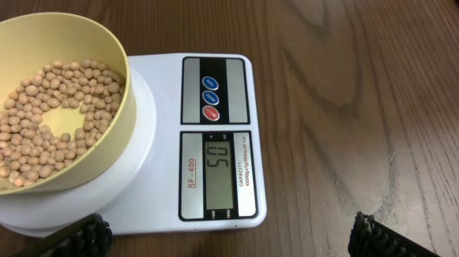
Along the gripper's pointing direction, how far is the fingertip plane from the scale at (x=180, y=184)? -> Around 0.082 m
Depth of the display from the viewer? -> Around 0.195 m
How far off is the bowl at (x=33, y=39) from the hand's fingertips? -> Around 0.192 m
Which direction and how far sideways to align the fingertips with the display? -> Left by 0.009 m
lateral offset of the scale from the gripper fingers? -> Left by 0.037 m
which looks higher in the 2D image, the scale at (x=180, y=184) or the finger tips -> The scale at (x=180, y=184)
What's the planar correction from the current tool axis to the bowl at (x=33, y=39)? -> Left by 0.138 m, up by 0.059 m
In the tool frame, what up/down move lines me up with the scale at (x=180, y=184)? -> Down by 0.037 m
